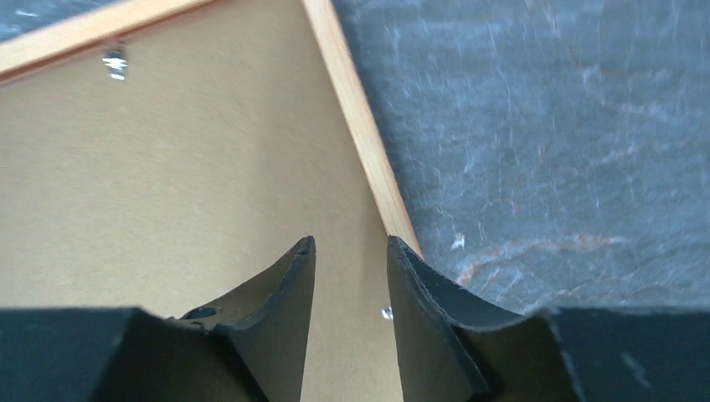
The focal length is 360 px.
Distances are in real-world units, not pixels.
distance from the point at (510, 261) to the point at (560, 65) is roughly 12.0 centimeters
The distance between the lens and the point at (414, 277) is 9.7 centimeters.
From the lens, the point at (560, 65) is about 21.3 centimeters away.
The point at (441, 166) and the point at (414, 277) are 12.9 centimeters apart.
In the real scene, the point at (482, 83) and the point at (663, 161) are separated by 11.9 centimeters, point to point.
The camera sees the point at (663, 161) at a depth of 21.5 centimeters.
